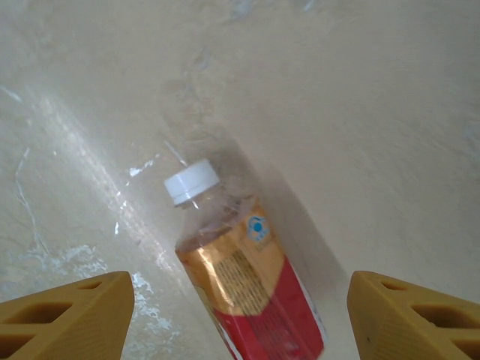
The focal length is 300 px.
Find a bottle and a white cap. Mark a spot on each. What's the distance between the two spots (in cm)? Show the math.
Bottle: at (229, 250), depth ≈ 15.7 cm
White cap: at (196, 179), depth ≈ 16.8 cm
Offset across the image ≈ 4.2 cm
Depth offset = 16.8 - 15.7 = 1.1 cm
Straight-line distance = √(offset across the image² + depth offset²) = √(4.2² + 1.1²) = 4.3 cm
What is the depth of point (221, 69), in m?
0.20
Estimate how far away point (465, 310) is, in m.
0.07
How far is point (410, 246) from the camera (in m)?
0.21
